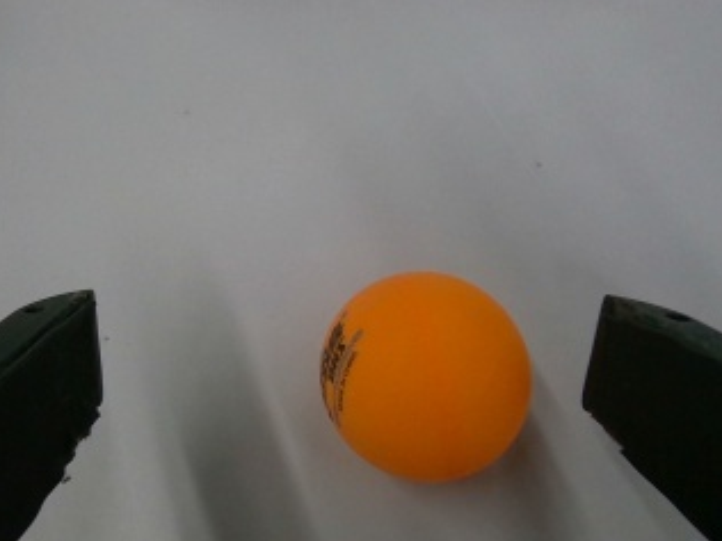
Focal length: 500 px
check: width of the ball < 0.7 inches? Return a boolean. false
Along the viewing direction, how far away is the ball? approx. 3.2 inches
